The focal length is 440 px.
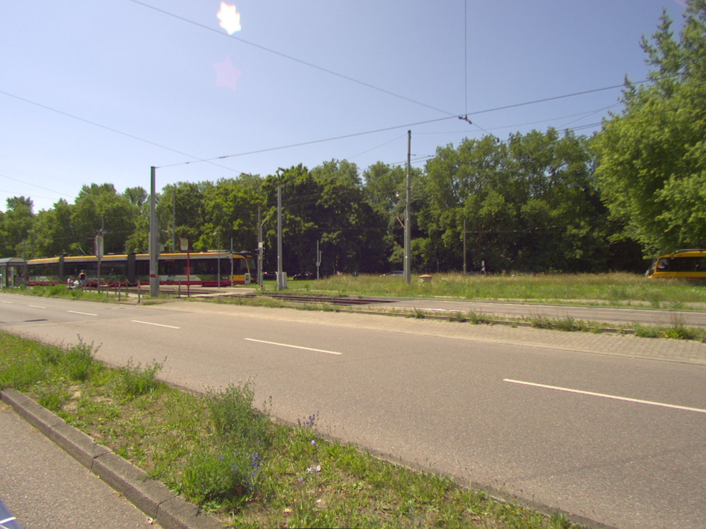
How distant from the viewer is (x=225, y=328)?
1254 cm

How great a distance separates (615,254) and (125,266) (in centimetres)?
6886

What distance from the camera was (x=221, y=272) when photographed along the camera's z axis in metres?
41.6

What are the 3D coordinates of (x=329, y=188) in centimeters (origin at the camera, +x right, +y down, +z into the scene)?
(-331, -1024, 6059)

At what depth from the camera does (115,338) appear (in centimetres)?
1007

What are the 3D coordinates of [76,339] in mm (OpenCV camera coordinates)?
(-6360, 1680, 9687)

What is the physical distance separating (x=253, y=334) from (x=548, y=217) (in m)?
67.7

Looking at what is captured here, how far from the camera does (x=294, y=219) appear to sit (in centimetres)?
5855

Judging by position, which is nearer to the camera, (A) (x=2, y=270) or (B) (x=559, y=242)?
(A) (x=2, y=270)

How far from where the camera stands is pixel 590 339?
10182 millimetres

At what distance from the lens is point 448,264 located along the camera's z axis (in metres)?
75.5

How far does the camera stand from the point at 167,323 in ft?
44.1

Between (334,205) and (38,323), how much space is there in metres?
46.8

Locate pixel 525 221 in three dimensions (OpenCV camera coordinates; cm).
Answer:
(2938, -708, 7778)

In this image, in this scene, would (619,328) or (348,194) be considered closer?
(619,328)

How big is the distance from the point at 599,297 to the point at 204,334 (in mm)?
17928

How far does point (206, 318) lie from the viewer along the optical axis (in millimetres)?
15216

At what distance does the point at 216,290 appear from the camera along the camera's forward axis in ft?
114

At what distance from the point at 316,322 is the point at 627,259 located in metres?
69.1

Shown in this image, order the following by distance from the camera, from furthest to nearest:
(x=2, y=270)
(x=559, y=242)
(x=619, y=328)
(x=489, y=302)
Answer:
(x=559, y=242), (x=2, y=270), (x=489, y=302), (x=619, y=328)

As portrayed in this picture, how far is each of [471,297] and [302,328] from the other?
48.1 feet

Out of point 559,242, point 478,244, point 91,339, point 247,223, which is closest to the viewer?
point 91,339
